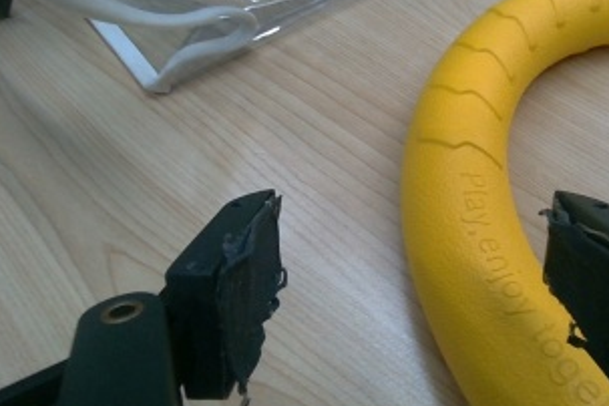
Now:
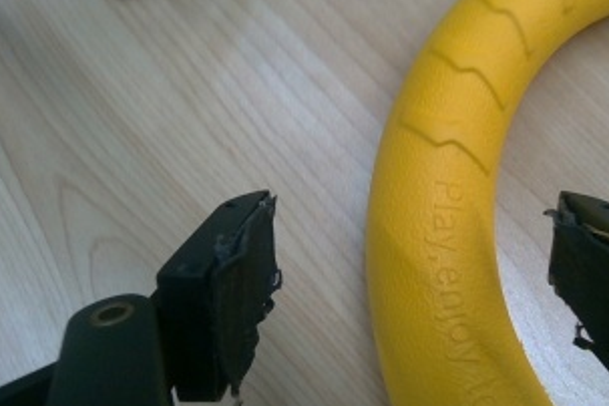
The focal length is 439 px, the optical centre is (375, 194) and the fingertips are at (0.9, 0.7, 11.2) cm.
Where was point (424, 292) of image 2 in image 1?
[471, 261]
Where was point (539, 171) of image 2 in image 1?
[541, 181]
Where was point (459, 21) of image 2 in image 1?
[450, 61]
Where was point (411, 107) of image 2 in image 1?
[425, 127]
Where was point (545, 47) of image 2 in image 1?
[523, 75]
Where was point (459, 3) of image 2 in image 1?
[447, 52]
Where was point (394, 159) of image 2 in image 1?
[419, 166]
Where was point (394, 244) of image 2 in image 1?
[431, 229]
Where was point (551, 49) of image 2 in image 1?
[528, 78]
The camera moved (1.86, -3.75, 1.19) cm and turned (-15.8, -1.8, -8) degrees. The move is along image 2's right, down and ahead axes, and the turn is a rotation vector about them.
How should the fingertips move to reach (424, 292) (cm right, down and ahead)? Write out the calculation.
Match in image 1: (471, 261)
Lens distortion: small
Corrected for the turn = (471, 261) rotated by (15.8, 1.8, 8) degrees = (483, 153)
Disparity in y = 153 - 292 = -139 px
Pixels from centre = 153 - 194 = -41 px
Depth = (focal length × move down - pixels from centre × move ahead) / disparity = (439 × (-3.75) - (-41) × 1.19) / (-139) = (-1646.25 - (-48.79)) / (-139) = -1597.46 / (-139) = 11.5 cm
Right of the camera = (x - centre x) × depth / focal length = (424 - 375) × 11.5 / 439 = 1.3 cm
Down from the camera = (y - centre y) × depth / focal length = (292 - 194) × 11.5 / 439 = 2.6 cm
From the fingertips = (right, down, depth) - fingertips = (1.3, 2.6, 11.5) - (0.9, 0.7, 11.2) = (0.4, 1.9, 0.3) cm
Between the fingers? no
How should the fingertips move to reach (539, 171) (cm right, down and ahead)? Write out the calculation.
Match in image 1: (541, 181)
Lens distortion: small
Corrected for the turn = (541, 181) rotated by (15.8, 1.8, 8) degrees = (573, 81)
Disparity in y = 81 - 171 = -90 px
Pixels from centre = 81 - 194 = -113 px
Depth = (focal length × move down - pixels from centre × move ahead) / disparity = (439 × (-3.75) - (-113) × 1.19) / (-90) = (-1646.25 - (-134.47)) / (-90) = -1511.78 / (-90) = 16.8 cm
Right of the camera = (x - centre x) × depth / focal length = (539 - 375) × 16.8 / 439 = 6.3 cm
Down from the camera = (y - centre y) × depth / focal length = (171 - 194) × 16.8 / 439 = -0.9 cm
From the fingertips = (right, down, depth) - fingertips = (6.3, -0.9, 16.8) - (0.9, 0.7, 11.2) = (5.4, -1.6, 5.6) cm
Between the fingers? no
